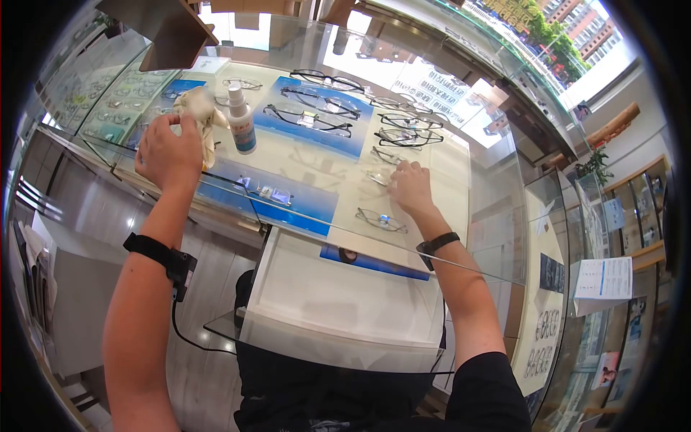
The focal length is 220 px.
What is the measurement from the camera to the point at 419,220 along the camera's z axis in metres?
0.440

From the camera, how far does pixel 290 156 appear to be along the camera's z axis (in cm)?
52.1

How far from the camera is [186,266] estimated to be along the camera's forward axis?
0.786ft

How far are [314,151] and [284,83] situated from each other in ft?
0.857

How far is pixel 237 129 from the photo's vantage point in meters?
0.222

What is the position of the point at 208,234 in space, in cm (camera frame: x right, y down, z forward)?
(-72.6, 6.5, 102.4)

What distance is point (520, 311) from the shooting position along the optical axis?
607 mm

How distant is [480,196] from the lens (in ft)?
5.815

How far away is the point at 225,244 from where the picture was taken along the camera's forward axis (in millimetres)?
1038

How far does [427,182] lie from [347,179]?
0.641ft

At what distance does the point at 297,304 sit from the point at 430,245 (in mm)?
340

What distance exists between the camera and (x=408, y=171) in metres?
0.483

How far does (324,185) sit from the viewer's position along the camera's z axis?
52.5 cm

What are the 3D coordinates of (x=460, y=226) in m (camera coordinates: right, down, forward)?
(0.345, 0.013, 0.592)

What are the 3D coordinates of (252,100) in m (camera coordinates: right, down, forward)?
(-0.267, -0.356, 0.535)
